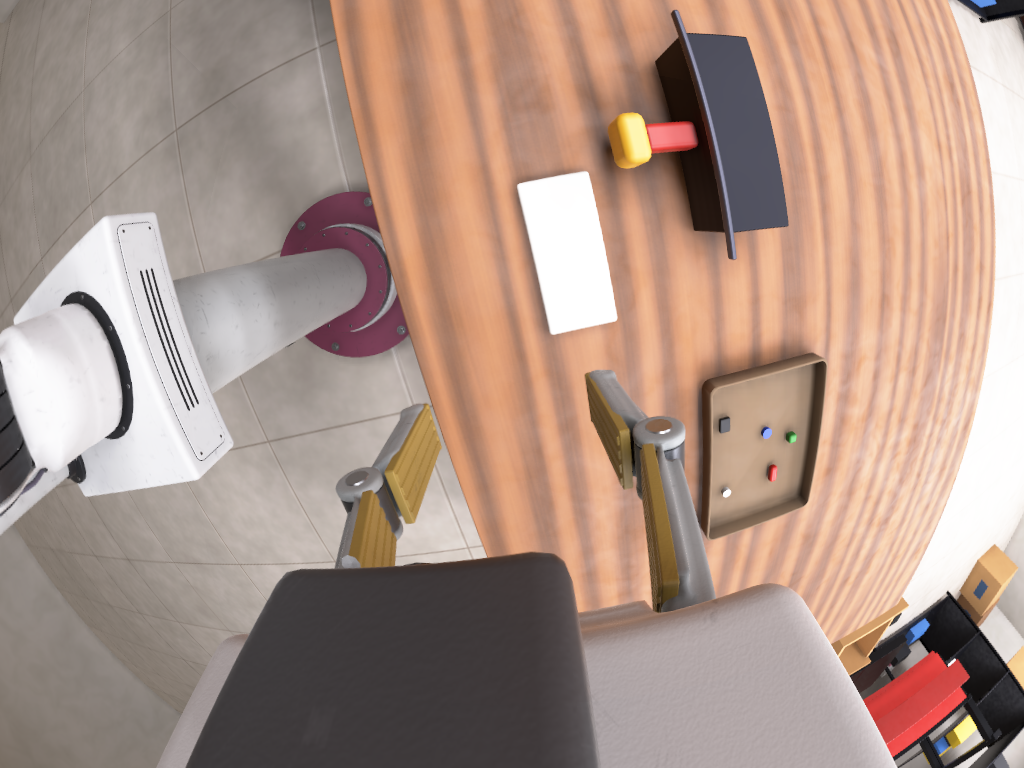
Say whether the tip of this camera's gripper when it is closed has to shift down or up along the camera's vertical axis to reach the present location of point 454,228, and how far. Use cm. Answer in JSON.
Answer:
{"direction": "up", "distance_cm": 14.7}

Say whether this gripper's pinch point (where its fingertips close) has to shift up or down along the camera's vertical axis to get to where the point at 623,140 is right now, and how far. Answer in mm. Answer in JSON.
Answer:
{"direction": "up", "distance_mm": 191}

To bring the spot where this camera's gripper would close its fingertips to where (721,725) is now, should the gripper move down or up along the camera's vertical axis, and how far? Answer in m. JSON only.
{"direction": "down", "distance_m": 0.017}

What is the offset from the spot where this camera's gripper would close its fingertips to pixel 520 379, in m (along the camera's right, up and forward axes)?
(0.008, 0.023, 0.194)

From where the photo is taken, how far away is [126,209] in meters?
0.95

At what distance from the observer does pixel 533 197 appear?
0.30 m

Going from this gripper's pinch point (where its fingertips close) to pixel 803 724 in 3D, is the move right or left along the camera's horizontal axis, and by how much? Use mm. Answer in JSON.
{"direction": "right", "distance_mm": 31}

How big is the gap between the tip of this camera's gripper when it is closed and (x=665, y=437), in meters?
0.07

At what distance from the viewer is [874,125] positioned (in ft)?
0.85

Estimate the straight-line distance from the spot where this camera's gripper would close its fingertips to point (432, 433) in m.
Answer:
0.04

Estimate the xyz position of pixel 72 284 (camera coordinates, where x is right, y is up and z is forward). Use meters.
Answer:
(-0.452, 0.102, 0.234)

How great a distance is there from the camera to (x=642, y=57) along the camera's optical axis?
0.26 m

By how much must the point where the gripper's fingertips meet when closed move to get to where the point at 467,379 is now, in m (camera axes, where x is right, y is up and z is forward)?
(-0.039, 0.023, 0.194)

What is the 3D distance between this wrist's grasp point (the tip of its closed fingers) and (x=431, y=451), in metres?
0.04

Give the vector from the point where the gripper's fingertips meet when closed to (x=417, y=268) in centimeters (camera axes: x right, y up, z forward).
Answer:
(-7.9, 11.6, 15.7)

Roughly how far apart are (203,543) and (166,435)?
1866 mm

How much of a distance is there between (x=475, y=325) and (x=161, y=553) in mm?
2536

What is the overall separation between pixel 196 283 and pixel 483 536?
0.48m

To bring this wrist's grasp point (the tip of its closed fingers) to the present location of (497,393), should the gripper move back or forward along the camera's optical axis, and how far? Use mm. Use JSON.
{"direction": "forward", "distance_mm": 199}

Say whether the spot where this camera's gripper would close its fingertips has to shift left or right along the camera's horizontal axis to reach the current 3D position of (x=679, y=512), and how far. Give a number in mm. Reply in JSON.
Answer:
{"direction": "right", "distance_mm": 43}
